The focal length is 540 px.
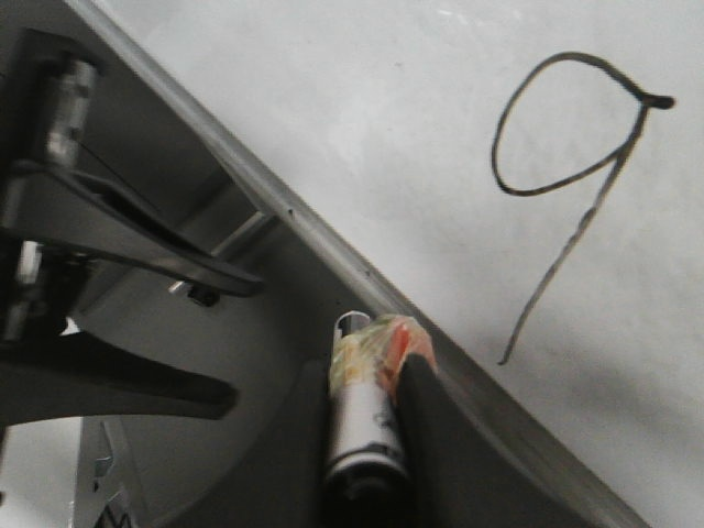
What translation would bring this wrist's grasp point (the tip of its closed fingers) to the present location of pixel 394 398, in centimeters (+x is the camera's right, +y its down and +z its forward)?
(0.6, -0.6, -2.3)

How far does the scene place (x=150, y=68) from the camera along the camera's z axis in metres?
0.394

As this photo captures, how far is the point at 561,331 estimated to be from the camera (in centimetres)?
20.9

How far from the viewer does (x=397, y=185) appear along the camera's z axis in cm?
24.9

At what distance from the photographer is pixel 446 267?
9.48 inches

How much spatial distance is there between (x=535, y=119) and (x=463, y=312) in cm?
8.9

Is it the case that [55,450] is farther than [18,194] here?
Yes

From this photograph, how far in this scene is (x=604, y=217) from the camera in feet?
0.619

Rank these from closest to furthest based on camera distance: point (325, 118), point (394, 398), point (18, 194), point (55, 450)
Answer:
point (394, 398) → point (18, 194) → point (325, 118) → point (55, 450)

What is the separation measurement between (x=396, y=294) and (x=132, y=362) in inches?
5.17

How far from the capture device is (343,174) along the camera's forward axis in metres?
0.273

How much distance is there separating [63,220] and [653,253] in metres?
0.184

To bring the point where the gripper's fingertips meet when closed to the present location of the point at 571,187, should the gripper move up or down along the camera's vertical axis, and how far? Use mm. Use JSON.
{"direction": "up", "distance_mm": 55}

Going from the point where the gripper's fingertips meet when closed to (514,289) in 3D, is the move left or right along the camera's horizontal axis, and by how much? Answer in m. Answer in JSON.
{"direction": "right", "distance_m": 0.063}

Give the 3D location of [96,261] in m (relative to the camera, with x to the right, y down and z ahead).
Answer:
(-0.100, 0.003, 0.208)

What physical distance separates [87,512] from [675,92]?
0.477 meters

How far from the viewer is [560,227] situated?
0.656ft

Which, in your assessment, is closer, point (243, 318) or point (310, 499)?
point (310, 499)

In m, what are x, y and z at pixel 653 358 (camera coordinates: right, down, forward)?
(0.103, 0.036, 0.188)

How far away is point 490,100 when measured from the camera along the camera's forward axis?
0.207m

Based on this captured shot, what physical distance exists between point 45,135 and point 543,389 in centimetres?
20.4

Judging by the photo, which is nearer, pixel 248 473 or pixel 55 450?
pixel 248 473

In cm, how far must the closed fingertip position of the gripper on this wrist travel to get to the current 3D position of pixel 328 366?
1.5

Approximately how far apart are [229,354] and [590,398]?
3.842 feet

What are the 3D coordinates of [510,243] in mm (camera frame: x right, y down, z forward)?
(62, -4, 215)

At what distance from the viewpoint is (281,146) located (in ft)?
0.998

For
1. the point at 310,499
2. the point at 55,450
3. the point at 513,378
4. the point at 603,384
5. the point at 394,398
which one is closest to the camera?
the point at 310,499
